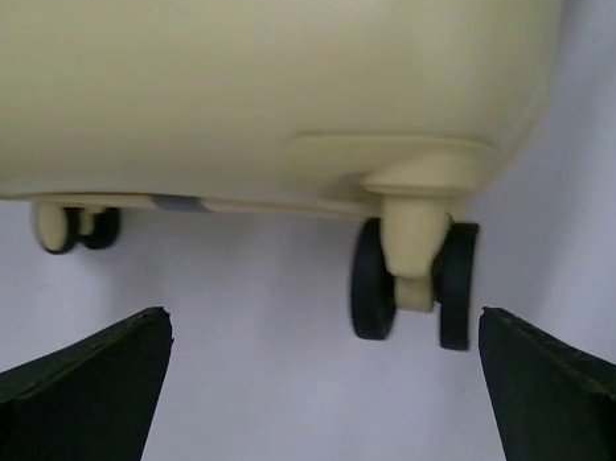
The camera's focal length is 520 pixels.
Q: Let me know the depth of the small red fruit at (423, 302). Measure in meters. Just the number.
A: not in this picture
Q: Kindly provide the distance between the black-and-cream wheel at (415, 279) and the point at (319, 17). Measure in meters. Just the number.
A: 0.102
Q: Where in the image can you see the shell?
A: (233, 57)
